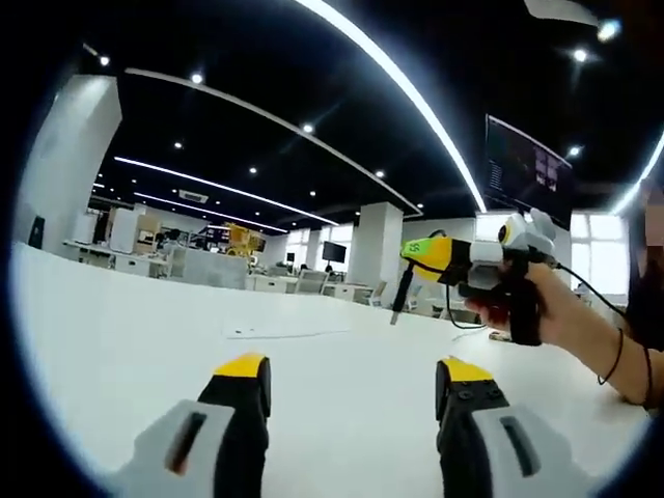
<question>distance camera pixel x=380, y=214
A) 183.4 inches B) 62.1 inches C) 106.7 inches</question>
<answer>A</answer>
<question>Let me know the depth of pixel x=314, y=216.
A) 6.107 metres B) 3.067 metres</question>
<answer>A</answer>
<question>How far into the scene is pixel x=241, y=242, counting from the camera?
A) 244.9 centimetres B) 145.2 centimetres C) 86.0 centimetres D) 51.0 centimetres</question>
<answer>A</answer>
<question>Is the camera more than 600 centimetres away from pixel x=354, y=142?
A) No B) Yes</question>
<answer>A</answer>
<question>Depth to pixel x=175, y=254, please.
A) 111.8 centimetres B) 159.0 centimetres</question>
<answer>B</answer>
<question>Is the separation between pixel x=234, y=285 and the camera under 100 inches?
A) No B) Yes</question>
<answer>B</answer>
